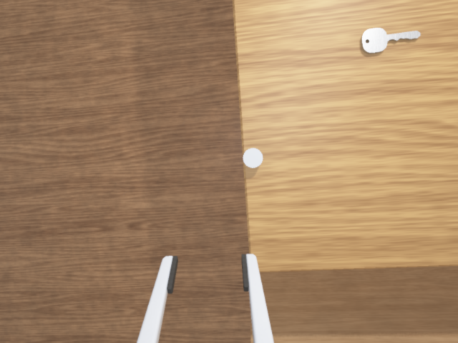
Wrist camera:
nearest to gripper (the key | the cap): cap
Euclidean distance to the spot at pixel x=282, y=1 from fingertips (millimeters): 257
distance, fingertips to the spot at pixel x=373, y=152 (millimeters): 205
